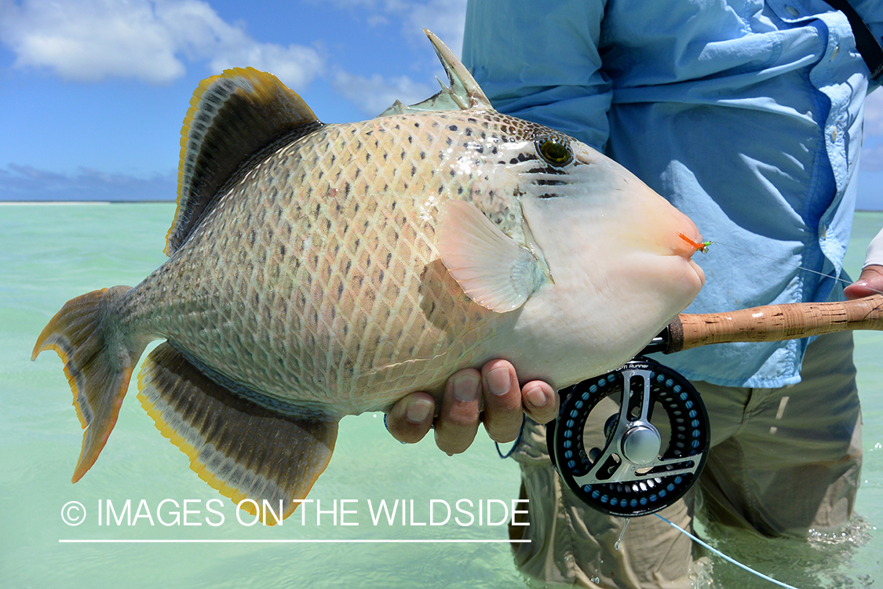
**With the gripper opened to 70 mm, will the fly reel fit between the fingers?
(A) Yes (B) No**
B

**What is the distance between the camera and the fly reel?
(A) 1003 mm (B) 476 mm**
B

